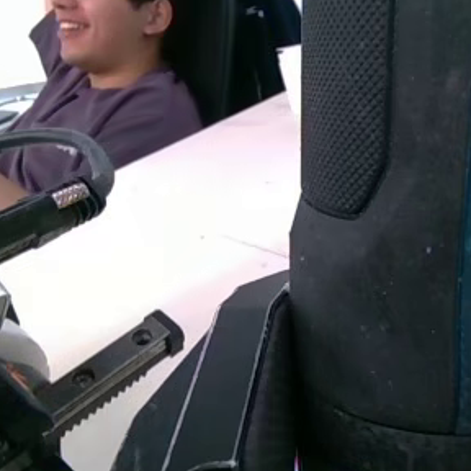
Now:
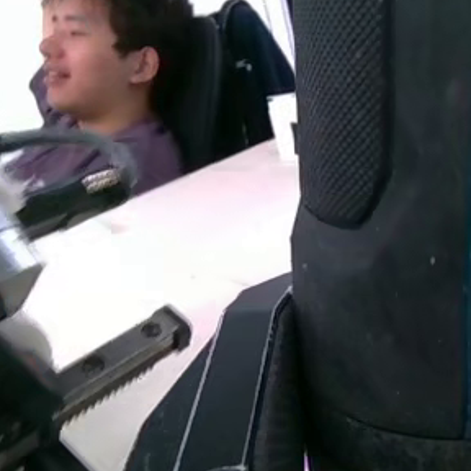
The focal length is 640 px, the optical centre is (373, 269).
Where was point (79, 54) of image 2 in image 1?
[92, 5]
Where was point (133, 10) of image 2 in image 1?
out of view
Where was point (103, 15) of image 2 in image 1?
out of view
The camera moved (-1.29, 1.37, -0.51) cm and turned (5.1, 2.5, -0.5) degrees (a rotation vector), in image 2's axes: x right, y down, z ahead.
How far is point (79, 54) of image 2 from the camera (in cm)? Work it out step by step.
Same point in image 1: (92, 5)
Lens distortion: small
Corrected for the turn = (92, 5) rotated by (-5.1, -2.5, 0.5) degrees = (70, 62)
Shift in x = 70 - 79 = -9 px, too small to triangulate
Estimated depth ~ 89.8 cm
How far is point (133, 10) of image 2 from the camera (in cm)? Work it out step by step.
Same point in image 1: out of view, so can't triangulate
Estimated depth ~ 90.6 cm
